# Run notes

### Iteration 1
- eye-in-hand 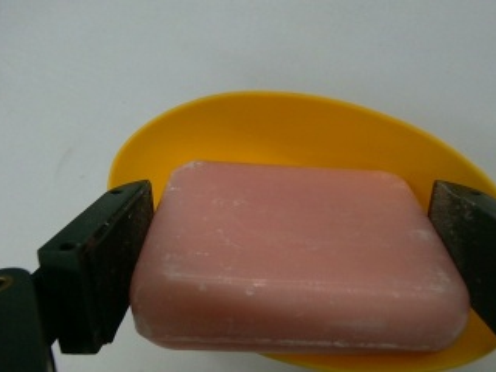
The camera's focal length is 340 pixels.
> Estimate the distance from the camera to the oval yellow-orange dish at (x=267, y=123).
125mm
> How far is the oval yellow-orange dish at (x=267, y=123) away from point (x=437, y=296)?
80mm

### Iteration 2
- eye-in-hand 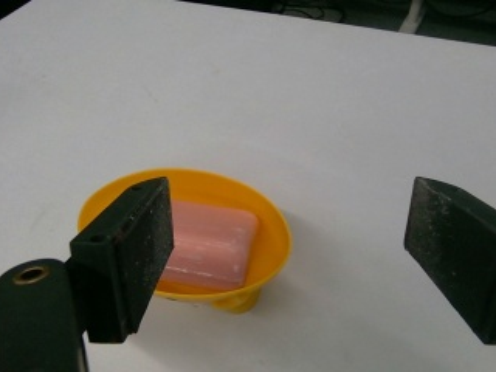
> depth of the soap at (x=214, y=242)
164mm
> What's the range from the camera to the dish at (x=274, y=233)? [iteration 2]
189mm
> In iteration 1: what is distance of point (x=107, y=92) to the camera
210mm

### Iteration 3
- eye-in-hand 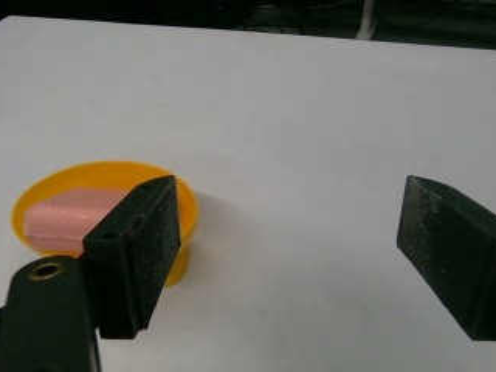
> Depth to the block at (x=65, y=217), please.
193mm
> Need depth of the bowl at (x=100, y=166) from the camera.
243mm
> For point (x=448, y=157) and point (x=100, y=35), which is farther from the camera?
point (x=100, y=35)
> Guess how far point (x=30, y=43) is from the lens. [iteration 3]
493mm
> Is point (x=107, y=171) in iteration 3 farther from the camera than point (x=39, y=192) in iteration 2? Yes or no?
no
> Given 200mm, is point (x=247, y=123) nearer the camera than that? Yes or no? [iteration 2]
no
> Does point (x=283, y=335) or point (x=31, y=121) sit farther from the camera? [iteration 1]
point (x=31, y=121)
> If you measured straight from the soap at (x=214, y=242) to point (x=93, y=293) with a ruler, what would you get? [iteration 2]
97mm
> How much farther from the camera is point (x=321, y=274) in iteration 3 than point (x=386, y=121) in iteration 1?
118mm
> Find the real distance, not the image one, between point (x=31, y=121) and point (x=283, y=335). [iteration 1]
219mm
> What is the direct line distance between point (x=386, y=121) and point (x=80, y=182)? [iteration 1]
164mm
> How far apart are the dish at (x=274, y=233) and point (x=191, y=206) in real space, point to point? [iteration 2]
50mm
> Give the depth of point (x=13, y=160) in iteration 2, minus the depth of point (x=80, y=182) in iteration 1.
129mm
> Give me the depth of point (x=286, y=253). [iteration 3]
236mm
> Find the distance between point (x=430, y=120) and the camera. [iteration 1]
155mm
